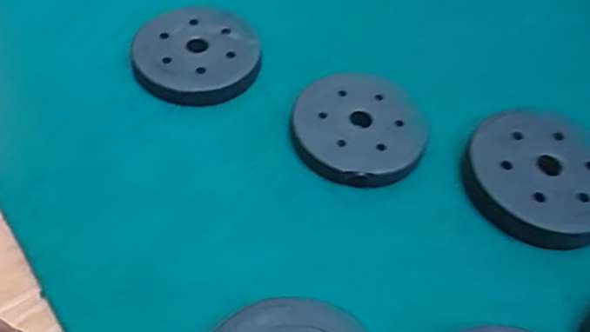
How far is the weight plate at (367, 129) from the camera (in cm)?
77.0
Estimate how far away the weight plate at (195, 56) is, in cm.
81.9
